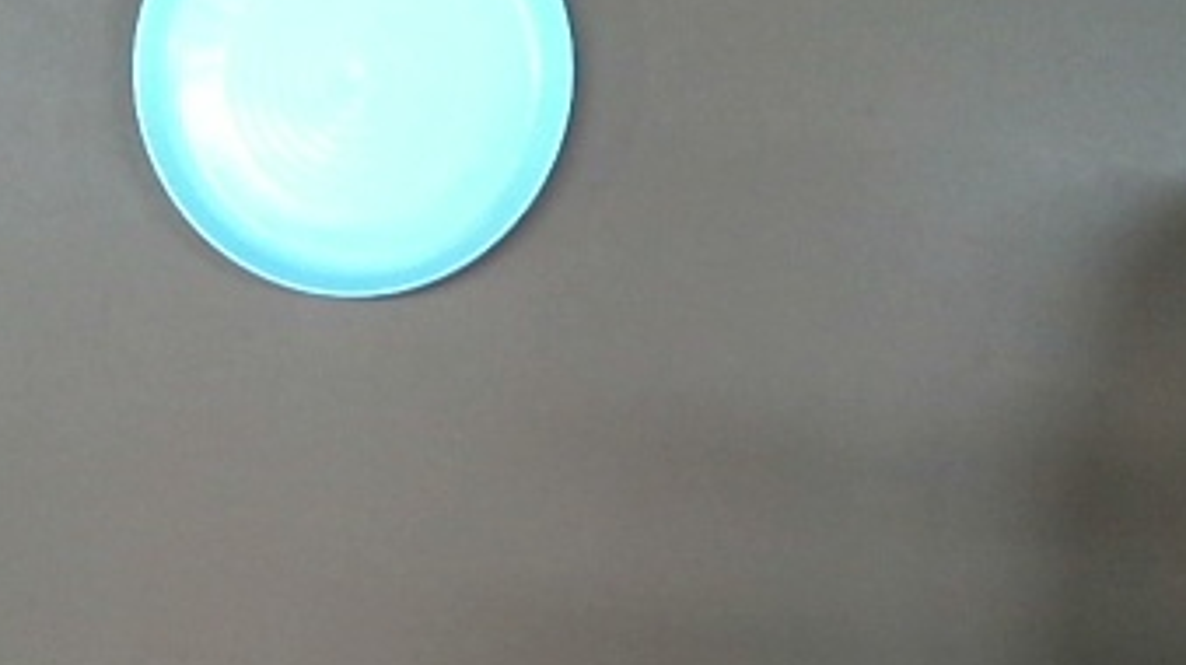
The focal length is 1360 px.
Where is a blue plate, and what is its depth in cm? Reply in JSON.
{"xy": [355, 71], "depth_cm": 58.1}
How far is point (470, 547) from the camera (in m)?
0.622
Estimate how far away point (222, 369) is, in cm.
61.1
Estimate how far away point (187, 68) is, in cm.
57.9
